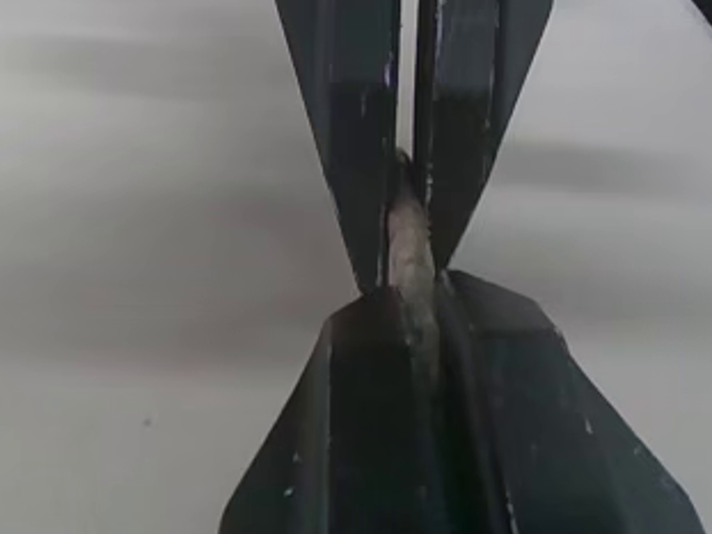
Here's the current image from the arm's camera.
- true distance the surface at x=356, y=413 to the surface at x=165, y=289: 5.8 cm
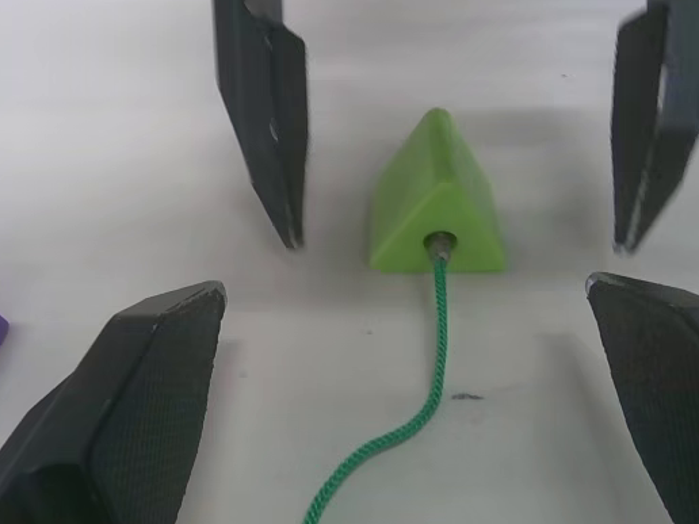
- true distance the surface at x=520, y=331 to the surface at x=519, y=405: 1.7 cm
